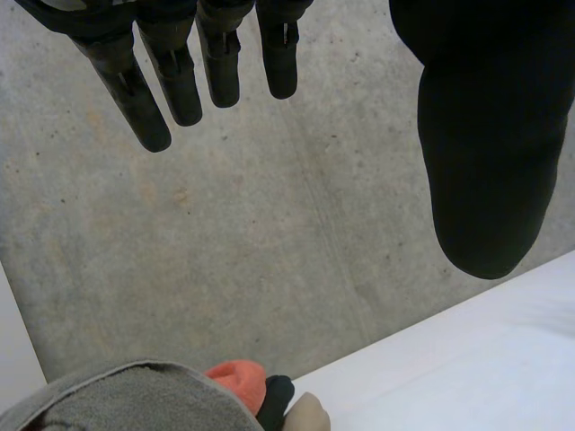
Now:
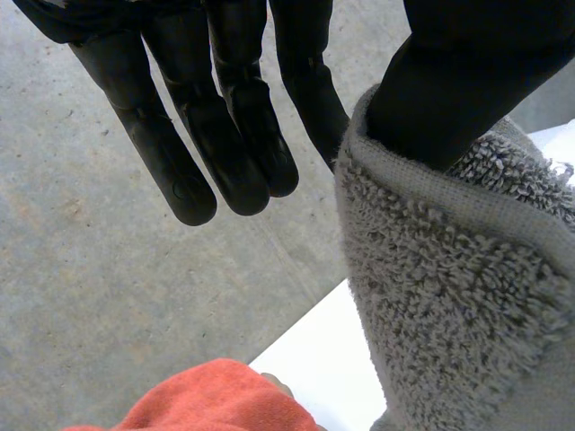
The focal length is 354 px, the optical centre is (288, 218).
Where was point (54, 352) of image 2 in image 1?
[132, 313]
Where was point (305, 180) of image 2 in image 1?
[388, 222]
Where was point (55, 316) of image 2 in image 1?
[141, 283]
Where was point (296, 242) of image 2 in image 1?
[364, 279]
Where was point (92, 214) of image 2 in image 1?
[195, 204]
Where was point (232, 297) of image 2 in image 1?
[291, 313]
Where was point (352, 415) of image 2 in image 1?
out of view
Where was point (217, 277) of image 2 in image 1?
[284, 290]
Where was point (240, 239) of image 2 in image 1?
[313, 261]
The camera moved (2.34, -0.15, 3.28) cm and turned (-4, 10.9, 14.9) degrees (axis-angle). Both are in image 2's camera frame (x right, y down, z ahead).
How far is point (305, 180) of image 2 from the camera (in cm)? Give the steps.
Match in image 1: (388, 222)
Lens distortion: small
With the camera's turn undone = (388, 222) rotated by (4, -10.9, -14.9) degrees = (314, 181)
Disparity in x = 314 - 305 = 9 px, too small to triangulate
Depth ≈ 72.7 cm
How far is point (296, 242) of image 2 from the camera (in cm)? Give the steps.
Match in image 1: (364, 279)
Lens distortion: small
With the camera's turn undone = (364, 279) rotated by (4, -10.9, -14.9) degrees = (305, 241)
Disparity in x = 305 - 296 = 9 px, too small to triangulate
Depth ≈ 71.5 cm
